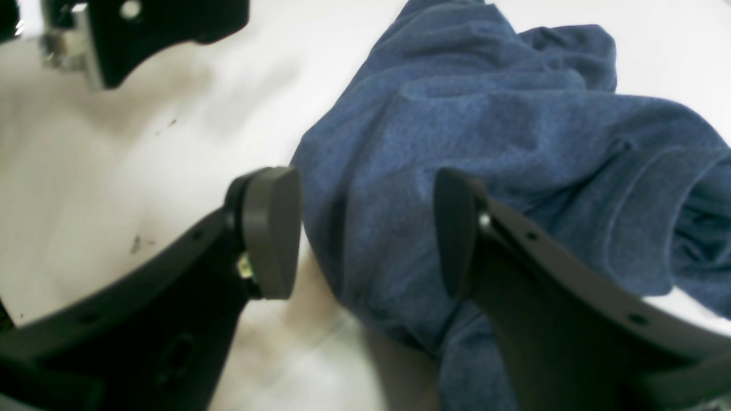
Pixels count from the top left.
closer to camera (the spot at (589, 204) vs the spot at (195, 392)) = spot at (195, 392)
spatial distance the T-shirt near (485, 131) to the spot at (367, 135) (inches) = 3
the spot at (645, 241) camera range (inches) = 6
